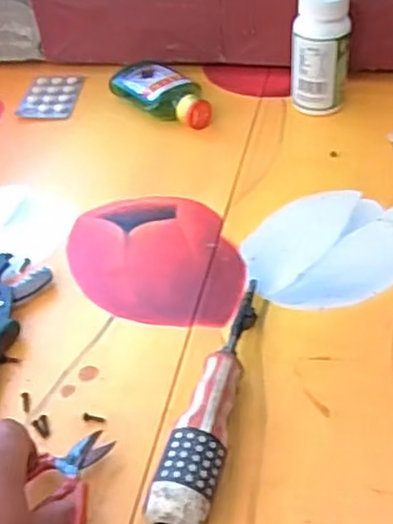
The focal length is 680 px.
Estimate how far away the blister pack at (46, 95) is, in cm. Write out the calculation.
Endpoints: (16, 115), (84, 78)
Real size ≈ 8.1 cm
Size in pixels = √((84 − 16)² + (115 − 78)²) = 77 px
Distance = focal length × real size / size in pixels = 680 × 8.1 / 77 = 71.5 cm
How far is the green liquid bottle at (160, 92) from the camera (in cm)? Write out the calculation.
Endpoints: (117, 71), (209, 124)
Real size ≈ 10.3 cm
Size in pixels = √((209 − 117)² + (124 − 71)²) = 106 px
Distance = focal length × real size / size in pixels = 680 × 10.3 / 106 = 66.1 cm
